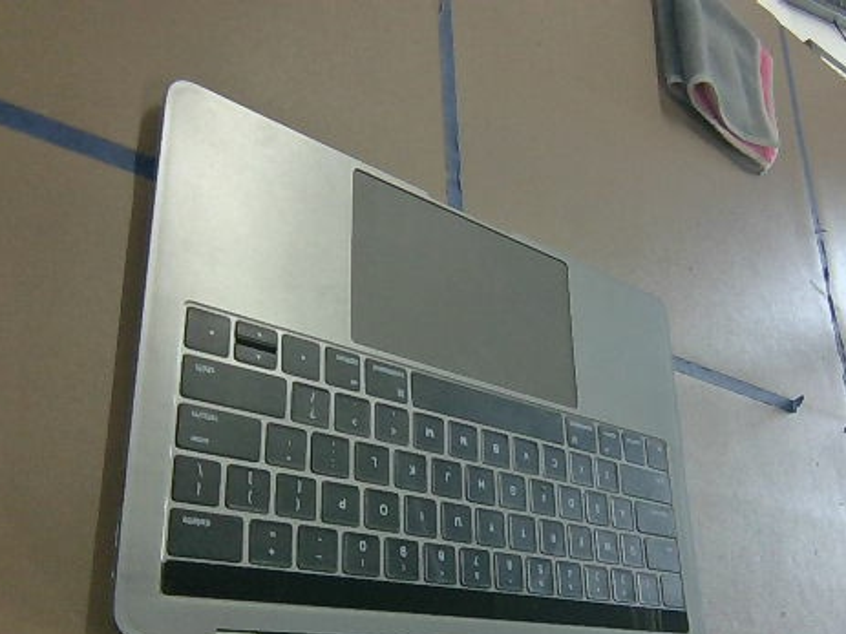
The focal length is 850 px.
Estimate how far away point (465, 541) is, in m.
0.36
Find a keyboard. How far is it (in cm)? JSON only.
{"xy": [351, 479], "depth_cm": 33.5}
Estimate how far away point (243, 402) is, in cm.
31.2
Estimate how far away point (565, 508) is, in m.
0.41
